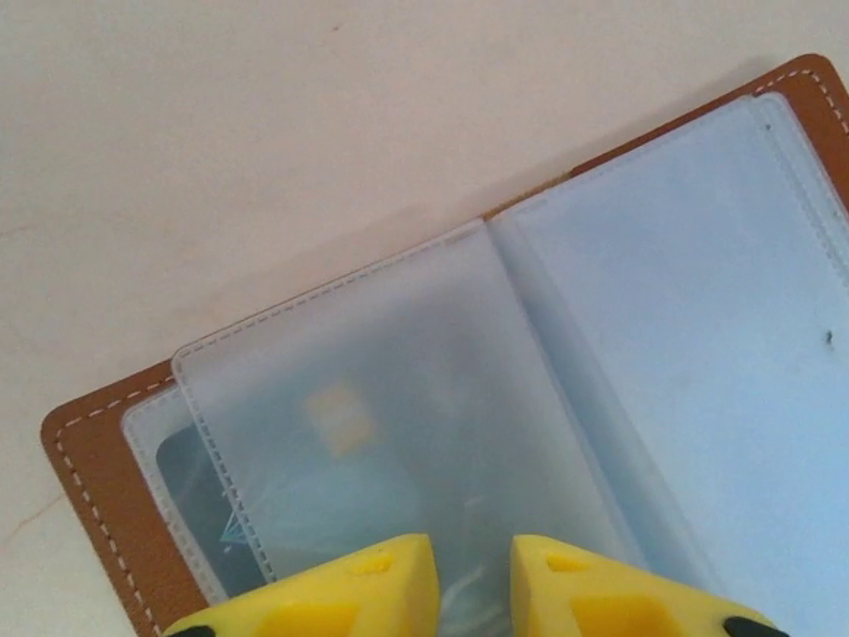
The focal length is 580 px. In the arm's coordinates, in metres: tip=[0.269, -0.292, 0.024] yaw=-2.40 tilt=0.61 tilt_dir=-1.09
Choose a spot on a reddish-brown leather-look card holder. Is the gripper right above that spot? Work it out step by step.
Reddish-brown leather-look card holder: pixel (604, 365)
Where the gripper would land: (453, 545)
Error right in the picture ~ 0.030 m
Error up in the picture ~ 0.034 m
Picture right, in the arm's axes = (cos(yaw), sin(yaw)) = (cos(-2.40), sin(-2.40)) = (-0.737, -0.675)
Picture up, in the arm's axes = (-sin(yaw), cos(yaw)) = (0.675, -0.737)
Move = error right * picture right + error up * picture up = 0.030 * (-0.737, -0.675) + 0.034 * (0.675, -0.737) = (0.001, -0.045) m
New position = tip + move = (0.269, -0.292) + (0.001, -0.045) = (0.270, -0.337) m
Length of the move = sqrt(0.001**2 + (-0.045)**2) = 0.045 m
Lined up (within 0.02 m)? 0.045 >= 0.02, so no
